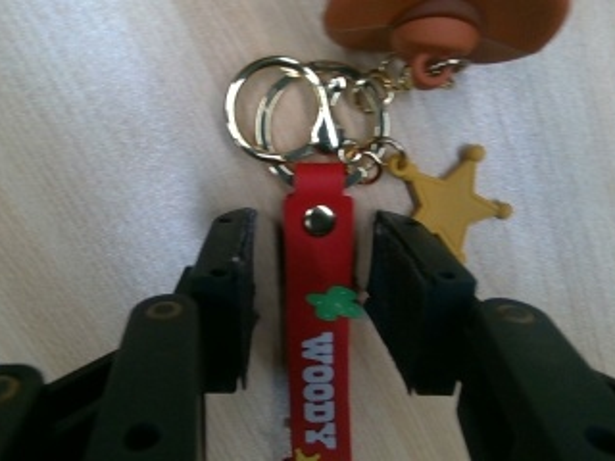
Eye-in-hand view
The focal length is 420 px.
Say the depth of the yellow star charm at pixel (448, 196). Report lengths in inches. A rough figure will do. 4 inches or so.
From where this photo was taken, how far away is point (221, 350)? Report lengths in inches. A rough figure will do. Looks like 3 inches.
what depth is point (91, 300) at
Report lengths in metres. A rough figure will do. Close to 0.11 metres.
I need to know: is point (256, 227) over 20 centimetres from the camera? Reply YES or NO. NO
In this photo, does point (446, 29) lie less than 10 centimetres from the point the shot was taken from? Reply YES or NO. YES
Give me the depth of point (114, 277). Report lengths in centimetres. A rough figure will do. Roughly 11 centimetres from the viewpoint.
